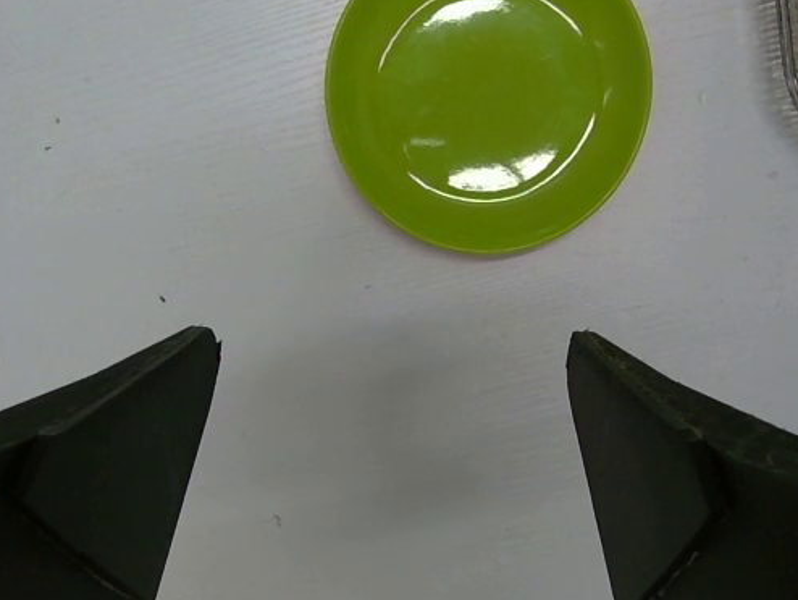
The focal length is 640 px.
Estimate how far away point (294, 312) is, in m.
0.333
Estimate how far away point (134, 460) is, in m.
0.109
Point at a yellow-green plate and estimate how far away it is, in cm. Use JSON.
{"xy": [488, 83], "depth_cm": 30.7}
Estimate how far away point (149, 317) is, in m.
0.336
